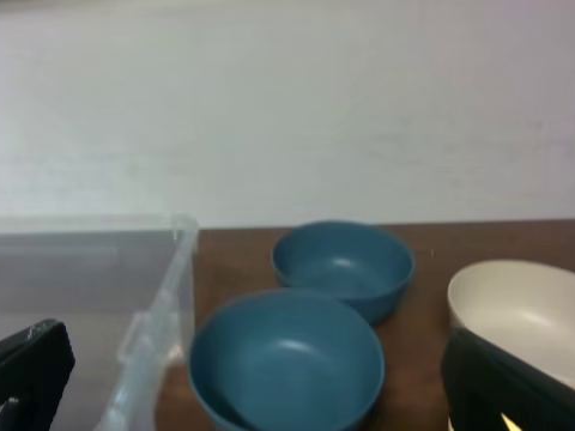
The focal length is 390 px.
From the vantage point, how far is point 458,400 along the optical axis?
9.1 centimetres

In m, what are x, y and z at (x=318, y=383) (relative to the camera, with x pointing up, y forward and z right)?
(-0.164, 0.383, 0.029)

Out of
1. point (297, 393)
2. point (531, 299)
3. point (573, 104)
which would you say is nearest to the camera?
point (297, 393)

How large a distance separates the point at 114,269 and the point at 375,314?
0.295 m

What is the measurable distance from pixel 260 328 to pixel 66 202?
44.6 cm

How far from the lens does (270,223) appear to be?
0.667 metres

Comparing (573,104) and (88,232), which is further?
(573,104)

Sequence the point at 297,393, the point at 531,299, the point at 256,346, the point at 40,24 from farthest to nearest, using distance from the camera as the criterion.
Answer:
1. the point at 40,24
2. the point at 531,299
3. the point at 256,346
4. the point at 297,393

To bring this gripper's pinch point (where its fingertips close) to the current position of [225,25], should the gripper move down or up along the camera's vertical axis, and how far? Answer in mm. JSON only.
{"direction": "up", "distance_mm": 295}

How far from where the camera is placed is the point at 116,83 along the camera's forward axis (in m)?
0.551

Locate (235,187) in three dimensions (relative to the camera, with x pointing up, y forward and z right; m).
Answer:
(0.046, 0.631, -0.086)

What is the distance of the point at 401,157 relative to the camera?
0.618 m

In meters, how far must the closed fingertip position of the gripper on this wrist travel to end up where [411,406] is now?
0.324

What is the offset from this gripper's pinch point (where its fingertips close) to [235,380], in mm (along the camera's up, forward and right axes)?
(-128, 285, -42)

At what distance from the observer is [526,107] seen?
1.939 feet

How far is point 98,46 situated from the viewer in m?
0.528

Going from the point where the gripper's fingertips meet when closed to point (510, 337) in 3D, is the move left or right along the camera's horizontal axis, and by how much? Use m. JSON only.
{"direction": "right", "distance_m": 0.246}

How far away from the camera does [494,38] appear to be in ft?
1.798

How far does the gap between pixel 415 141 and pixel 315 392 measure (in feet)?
1.312

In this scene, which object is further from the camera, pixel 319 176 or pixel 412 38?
pixel 319 176

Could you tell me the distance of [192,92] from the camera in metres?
0.561

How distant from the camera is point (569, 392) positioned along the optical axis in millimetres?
67

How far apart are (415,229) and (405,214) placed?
0.029 m

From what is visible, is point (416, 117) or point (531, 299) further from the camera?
point (416, 117)

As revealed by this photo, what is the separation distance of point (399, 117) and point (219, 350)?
41.8cm

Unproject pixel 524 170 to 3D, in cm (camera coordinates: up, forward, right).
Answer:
(7.0, 63.5, 36.4)

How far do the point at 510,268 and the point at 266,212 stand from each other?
0.355 metres
